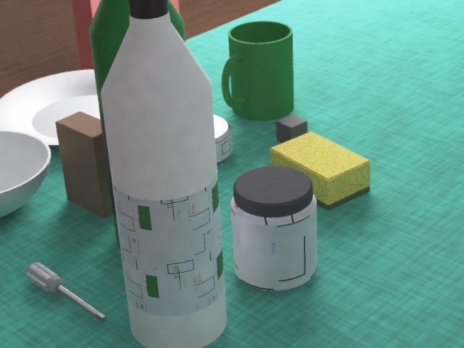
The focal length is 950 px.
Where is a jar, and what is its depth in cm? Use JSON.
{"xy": [274, 228], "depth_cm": 85.7}
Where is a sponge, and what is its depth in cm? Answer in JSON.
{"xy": [325, 168], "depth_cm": 102.1}
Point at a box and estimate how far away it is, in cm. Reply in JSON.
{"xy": [84, 162], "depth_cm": 101.1}
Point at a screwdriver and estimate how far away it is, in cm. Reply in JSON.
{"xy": [58, 287], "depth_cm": 90.1}
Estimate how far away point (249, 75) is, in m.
1.191
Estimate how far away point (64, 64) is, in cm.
320.9
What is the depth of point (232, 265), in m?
0.939
